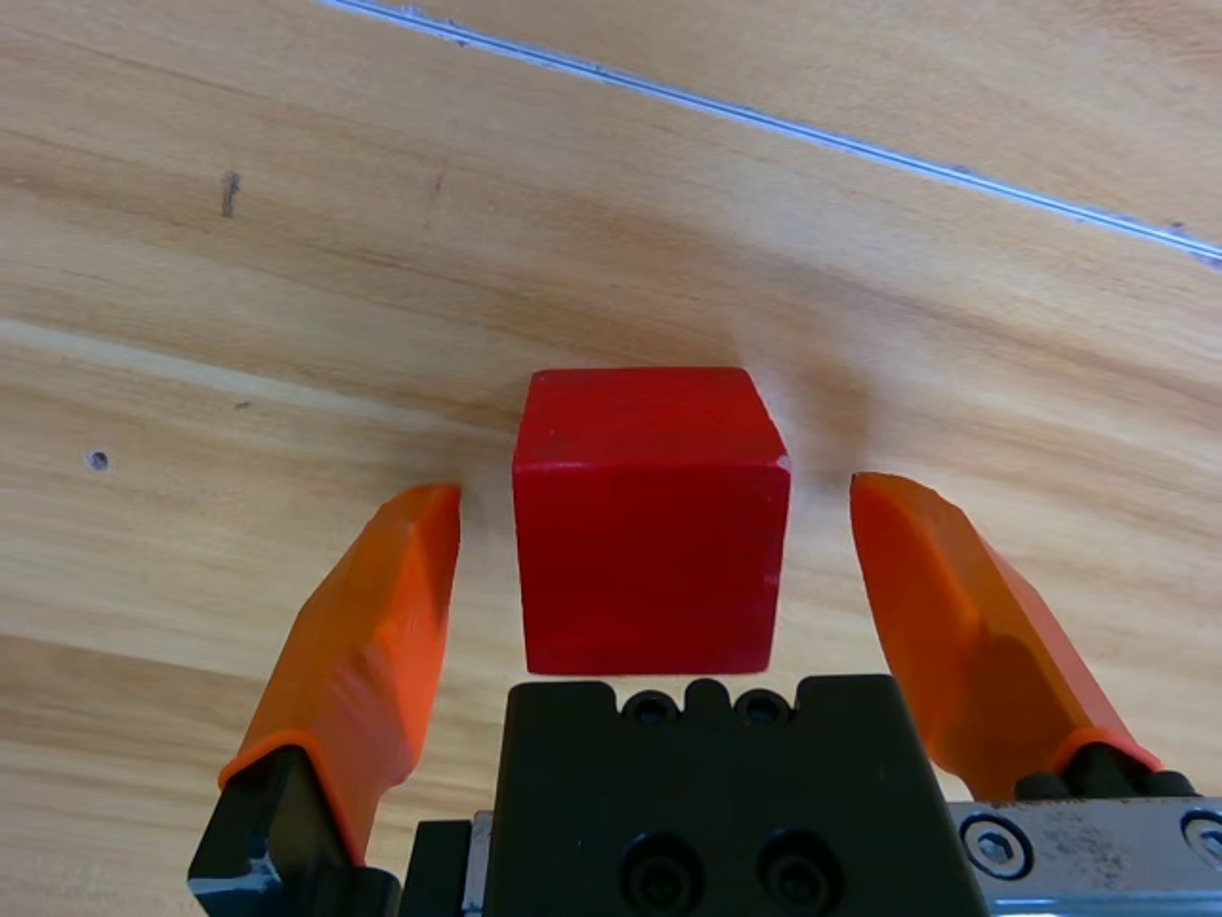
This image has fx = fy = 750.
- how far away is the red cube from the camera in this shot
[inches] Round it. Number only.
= 4
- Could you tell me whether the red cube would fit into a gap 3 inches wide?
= Yes
